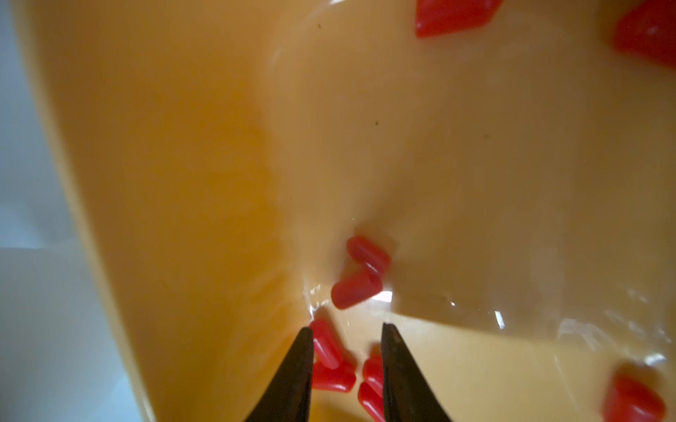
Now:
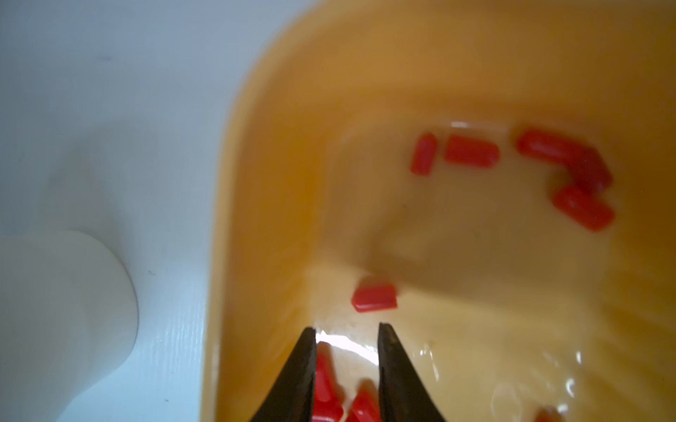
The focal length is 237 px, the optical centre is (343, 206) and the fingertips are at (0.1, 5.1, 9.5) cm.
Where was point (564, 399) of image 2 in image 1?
[657, 346]
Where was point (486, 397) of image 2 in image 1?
[547, 340]
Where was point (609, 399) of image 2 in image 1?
out of view
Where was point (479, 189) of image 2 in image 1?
[478, 63]
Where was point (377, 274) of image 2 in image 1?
[370, 219]
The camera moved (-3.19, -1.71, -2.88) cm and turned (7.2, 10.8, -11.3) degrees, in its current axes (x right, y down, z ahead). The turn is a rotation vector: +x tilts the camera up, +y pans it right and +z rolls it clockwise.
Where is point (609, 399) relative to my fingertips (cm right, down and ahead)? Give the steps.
Match in image 1: out of view, so can't triangulate
Depth by eye ≈ 11.5 cm
Right of the camera ≈ 12.9 cm
Down from the camera ≈ 8.8 cm
From the fingertips = (right, down, depth) - fingertips = (12.9, 8.8, 11.5) - (0.1, 5.1, 9.5) = (12.8, 3.7, 2.0) cm
Between the fingers? no
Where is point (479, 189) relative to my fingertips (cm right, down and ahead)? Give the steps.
Match in image 1: (478, 63)
Lens distortion: small, but non-square pixels can throw off triangulation
Depth by eye ≈ 11.7 cm
Right of the camera = (x - centre x) · depth / focal length = (479 - 343) · 11.7 / 237 = 6.7 cm
Down from the camera = (y - centre y) · depth / focal length = (189 - 206) · 11.7 / 237 = -0.8 cm
From the fingertips = (right, down, depth) - fingertips = (6.7, -0.8, 11.7) - (0.1, 5.1, 9.5) = (6.6, -5.9, 2.2) cm
Between the fingers? no
